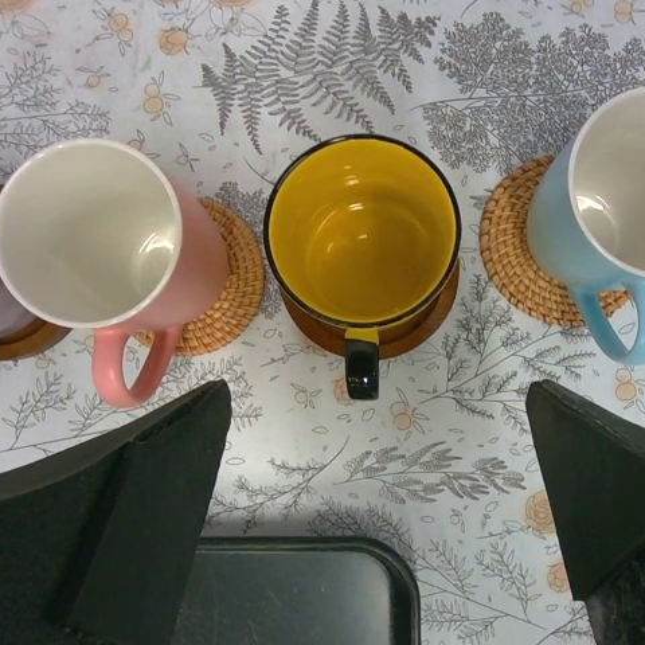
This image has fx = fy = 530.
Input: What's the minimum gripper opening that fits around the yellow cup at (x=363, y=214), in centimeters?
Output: about 8.6 centimeters
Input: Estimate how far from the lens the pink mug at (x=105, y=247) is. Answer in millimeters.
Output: about 288 millimeters
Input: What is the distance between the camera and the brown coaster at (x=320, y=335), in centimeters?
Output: about 32.0 centimeters
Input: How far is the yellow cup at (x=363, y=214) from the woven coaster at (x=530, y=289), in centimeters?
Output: about 11.1 centimeters
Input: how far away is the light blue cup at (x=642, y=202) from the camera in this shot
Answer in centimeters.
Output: about 28.4 centimeters
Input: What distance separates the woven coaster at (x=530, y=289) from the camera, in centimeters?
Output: about 32.1 centimeters
